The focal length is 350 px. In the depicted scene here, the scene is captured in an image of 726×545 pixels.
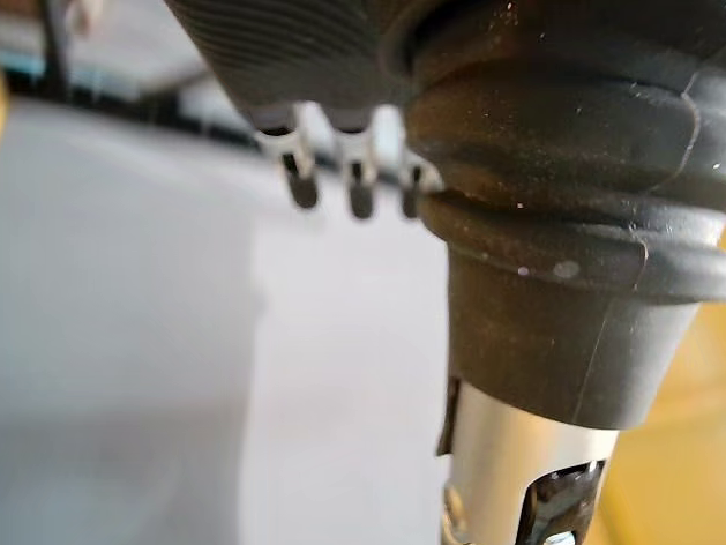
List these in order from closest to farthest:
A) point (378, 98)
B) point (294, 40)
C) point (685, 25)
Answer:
1. point (685, 25)
2. point (294, 40)
3. point (378, 98)

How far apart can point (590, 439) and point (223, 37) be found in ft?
0.356

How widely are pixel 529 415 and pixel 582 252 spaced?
0.037 metres

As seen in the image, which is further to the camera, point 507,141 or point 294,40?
point 294,40

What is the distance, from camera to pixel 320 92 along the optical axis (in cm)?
10.9

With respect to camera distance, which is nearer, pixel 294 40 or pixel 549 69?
pixel 549 69

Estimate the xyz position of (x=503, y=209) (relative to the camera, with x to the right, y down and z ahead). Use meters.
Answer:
(0.024, -0.010, 0.059)

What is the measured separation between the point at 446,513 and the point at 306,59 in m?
0.155

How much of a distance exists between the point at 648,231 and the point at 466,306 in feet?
0.109

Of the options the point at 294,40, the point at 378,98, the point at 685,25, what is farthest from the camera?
the point at 378,98

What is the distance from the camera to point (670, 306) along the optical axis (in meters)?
0.060

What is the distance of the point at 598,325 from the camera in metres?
0.060

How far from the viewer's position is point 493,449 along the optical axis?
80mm

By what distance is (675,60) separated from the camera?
0.050 metres

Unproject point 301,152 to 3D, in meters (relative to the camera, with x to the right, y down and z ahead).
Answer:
(-0.029, -0.057, 0.172)

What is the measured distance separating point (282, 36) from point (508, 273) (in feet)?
0.215

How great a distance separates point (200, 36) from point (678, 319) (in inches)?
4.14

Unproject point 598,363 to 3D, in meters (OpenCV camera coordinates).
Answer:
(0.043, 0.017, 0.063)

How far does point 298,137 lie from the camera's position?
162mm

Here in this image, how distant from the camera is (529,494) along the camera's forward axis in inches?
3.13

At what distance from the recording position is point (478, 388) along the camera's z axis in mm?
76

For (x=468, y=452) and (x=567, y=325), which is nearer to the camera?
(x=567, y=325)

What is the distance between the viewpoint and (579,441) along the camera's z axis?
0.070m
